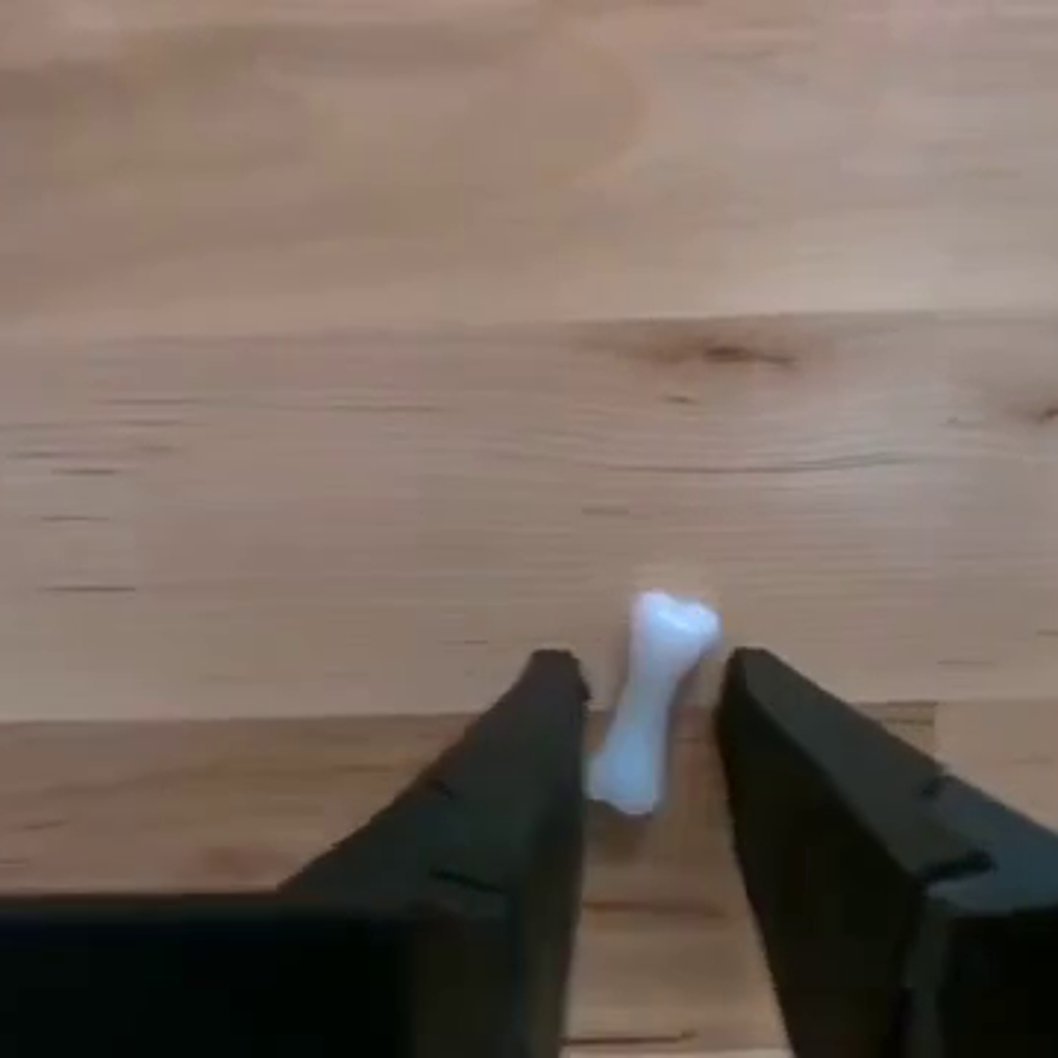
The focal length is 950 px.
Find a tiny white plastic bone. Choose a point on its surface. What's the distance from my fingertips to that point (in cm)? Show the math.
Where the fingertips would meet: pixel (667, 690), depth ≈ 10.9 cm
Tiny white plastic bone: pixel (671, 621), depth ≈ 10.3 cm
Ahead = object depth - fingertip depth = 10.3 - 10.9 = -0.6 cm
Right of the fingertips ≈ 0.0 cm
Down from the fingertips ≈ -0.8 cm
Total distance = √(ahead² + right² + down²) = √((-0.6)² + 0.0² + (-0.8)²) = 1.0 cm
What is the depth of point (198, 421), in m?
0.102
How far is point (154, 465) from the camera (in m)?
0.103
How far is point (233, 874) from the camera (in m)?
0.109
